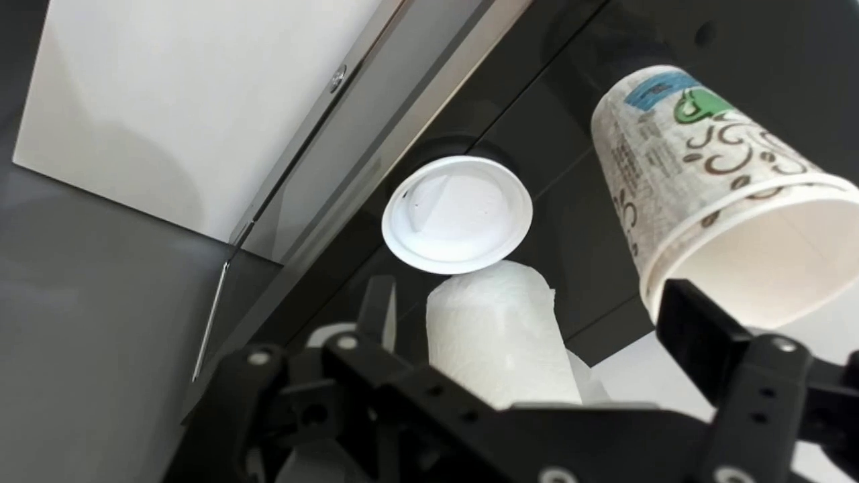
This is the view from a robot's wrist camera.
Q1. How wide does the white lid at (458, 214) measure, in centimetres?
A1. 9.2 cm

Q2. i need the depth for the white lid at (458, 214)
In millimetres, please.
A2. 320 mm

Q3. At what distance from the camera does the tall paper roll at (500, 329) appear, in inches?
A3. 12.7 in

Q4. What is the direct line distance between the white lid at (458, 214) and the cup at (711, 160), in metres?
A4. 0.157 m

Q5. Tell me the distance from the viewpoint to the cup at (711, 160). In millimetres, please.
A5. 195 mm

